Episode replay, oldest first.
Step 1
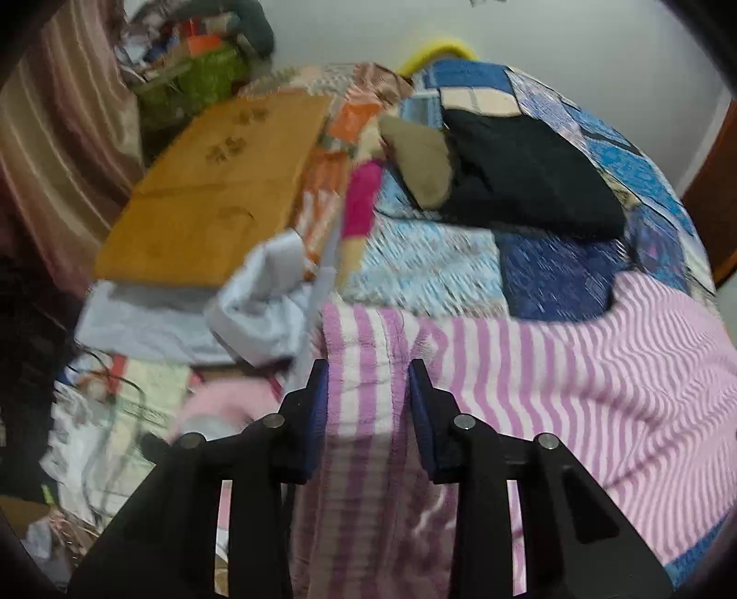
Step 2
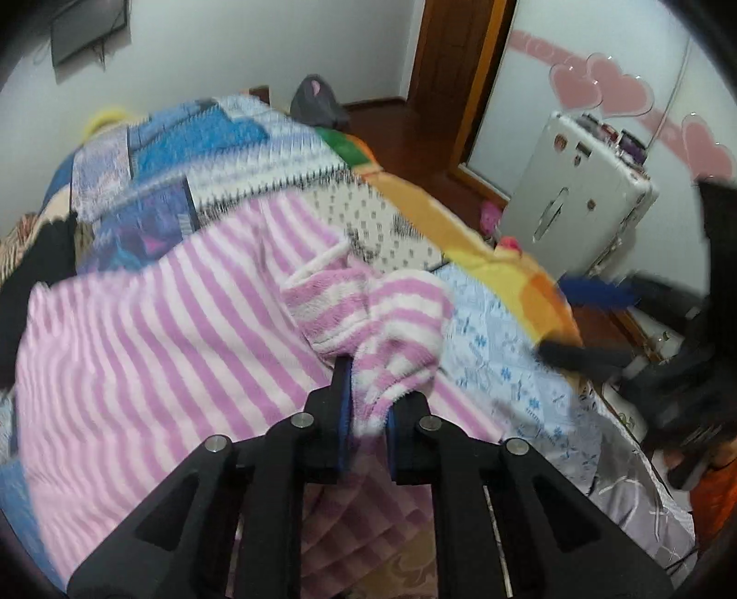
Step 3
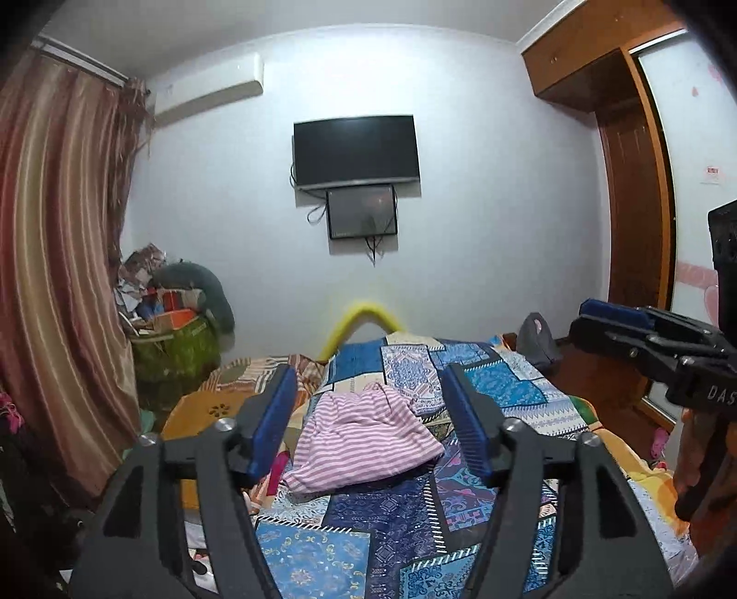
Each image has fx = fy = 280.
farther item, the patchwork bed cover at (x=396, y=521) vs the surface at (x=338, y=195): the surface at (x=338, y=195)
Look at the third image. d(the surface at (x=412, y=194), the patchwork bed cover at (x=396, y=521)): 1623 mm
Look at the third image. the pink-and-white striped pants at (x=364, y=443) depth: 506 mm
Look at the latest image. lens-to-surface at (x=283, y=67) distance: 1373 mm
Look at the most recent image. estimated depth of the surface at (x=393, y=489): 458 mm
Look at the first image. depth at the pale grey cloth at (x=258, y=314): 254 mm
